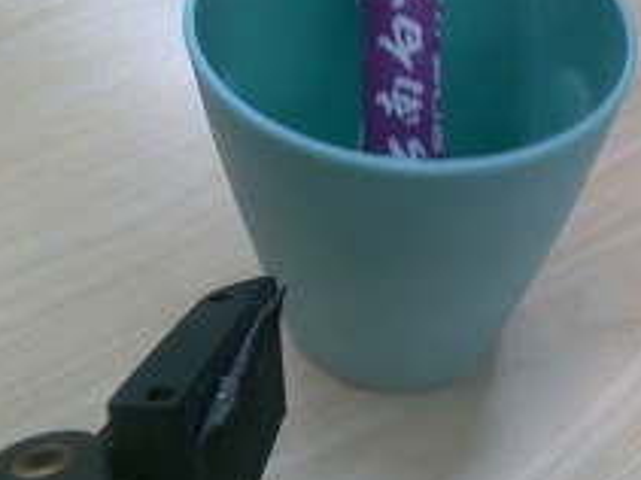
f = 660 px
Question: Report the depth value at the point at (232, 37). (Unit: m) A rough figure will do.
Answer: approx. 0.15 metres

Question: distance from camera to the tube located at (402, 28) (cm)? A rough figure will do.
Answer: approx. 13 centimetres

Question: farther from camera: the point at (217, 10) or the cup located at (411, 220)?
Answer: the point at (217, 10)

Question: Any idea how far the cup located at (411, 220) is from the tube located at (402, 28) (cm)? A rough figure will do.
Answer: approx. 4 centimetres

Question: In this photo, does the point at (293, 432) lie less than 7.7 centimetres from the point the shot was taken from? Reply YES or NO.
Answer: NO

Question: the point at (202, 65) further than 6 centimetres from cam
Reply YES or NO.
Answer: YES

